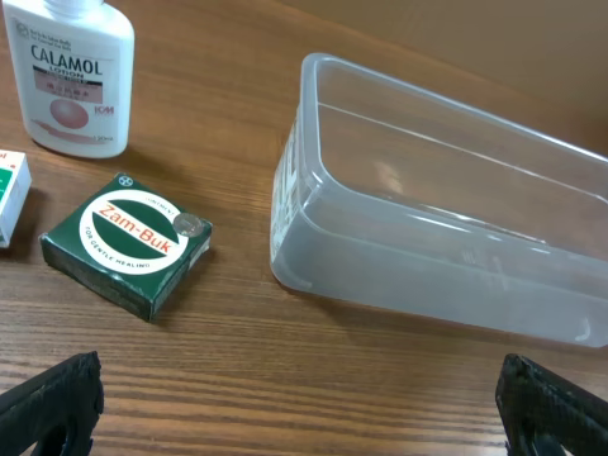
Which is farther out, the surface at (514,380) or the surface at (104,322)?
the surface at (104,322)
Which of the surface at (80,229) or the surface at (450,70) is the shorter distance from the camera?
the surface at (80,229)
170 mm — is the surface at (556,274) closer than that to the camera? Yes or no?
no
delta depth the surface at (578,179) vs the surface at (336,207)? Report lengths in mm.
153 mm
